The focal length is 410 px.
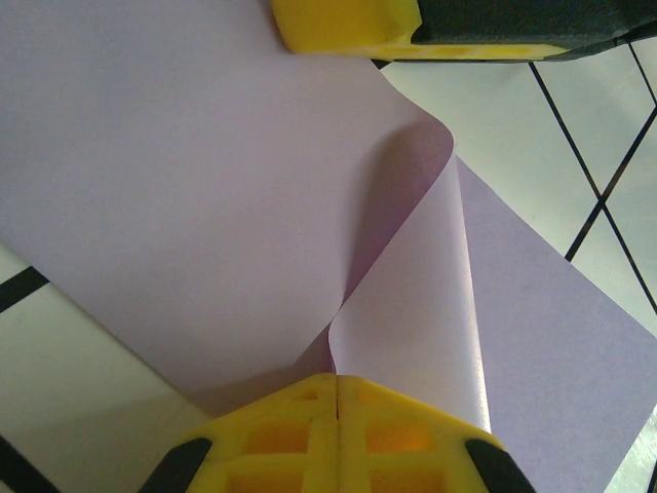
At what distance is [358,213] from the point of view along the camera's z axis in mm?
109

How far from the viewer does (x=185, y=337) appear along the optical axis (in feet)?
0.270

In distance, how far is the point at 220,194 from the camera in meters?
0.090

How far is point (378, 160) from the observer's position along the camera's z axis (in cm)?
11.5

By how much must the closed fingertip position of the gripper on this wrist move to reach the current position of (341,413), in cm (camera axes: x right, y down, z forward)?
(0.1, -0.5, -2.1)

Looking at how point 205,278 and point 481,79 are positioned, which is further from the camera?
point 481,79

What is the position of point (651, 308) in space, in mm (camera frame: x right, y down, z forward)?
(154, 28, 190)

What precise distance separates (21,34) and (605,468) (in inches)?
8.49

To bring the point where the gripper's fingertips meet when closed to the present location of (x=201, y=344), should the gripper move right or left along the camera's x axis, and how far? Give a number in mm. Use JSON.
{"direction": "left", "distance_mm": 27}

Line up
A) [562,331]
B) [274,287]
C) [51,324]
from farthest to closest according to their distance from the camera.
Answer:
[562,331] → [274,287] → [51,324]

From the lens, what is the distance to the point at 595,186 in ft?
0.586

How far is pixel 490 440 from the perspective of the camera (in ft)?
0.211

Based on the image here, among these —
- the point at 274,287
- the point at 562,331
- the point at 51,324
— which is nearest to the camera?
the point at 51,324

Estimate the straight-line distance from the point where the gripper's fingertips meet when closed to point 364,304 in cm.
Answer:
2.4

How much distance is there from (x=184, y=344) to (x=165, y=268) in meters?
0.016

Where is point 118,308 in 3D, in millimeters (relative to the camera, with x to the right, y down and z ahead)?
(-40, 11, 77)

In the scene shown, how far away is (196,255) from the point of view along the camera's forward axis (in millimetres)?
86

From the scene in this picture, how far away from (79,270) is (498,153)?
0.134 meters

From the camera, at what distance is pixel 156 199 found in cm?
8.3

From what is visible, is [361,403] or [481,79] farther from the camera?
[481,79]

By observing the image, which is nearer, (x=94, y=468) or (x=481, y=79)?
(x=94, y=468)

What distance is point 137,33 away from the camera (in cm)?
8.6

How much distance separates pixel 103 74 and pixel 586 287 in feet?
0.566

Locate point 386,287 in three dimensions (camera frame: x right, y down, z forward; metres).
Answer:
(0.016, 0.010, 0.106)

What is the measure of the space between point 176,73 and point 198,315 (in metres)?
0.053

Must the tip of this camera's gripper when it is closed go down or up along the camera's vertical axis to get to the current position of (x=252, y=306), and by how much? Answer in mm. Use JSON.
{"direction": "up", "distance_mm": 21}
